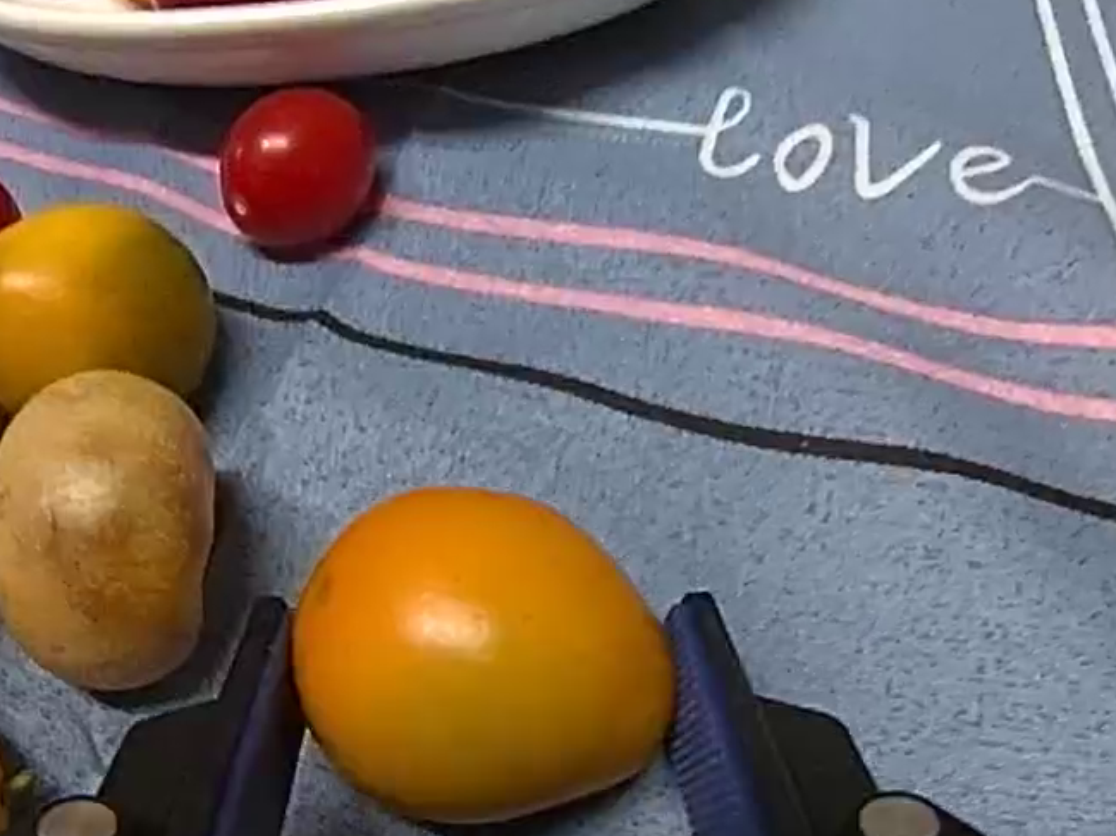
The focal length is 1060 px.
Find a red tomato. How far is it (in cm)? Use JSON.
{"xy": [291, 162], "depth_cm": 18.3}
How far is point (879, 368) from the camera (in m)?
0.162
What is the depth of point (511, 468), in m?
0.158
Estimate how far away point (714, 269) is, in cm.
18.1
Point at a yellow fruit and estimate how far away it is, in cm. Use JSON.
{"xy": [79, 286], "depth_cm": 14.6}
